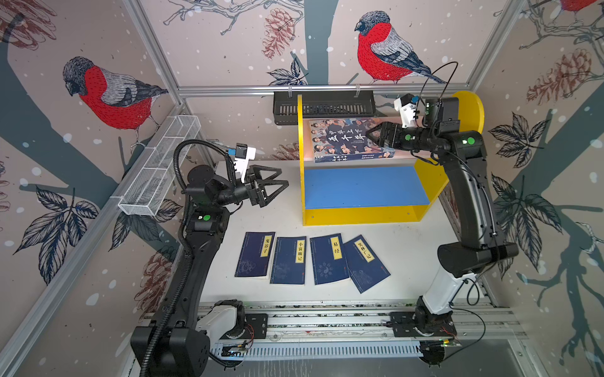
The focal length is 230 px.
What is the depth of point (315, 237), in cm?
94.5
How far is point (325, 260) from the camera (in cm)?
87.2
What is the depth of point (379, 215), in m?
0.999
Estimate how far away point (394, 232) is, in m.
0.965
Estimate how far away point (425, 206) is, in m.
0.902
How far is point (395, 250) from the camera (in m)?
0.909
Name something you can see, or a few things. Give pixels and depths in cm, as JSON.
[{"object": "rightmost tilted blue book", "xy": [364, 266], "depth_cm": 85.8}]
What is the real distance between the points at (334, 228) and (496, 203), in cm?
59.5
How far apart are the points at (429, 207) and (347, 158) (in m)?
0.479
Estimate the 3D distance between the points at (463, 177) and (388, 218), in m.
0.564
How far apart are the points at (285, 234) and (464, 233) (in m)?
0.655
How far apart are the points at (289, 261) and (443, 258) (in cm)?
53.2
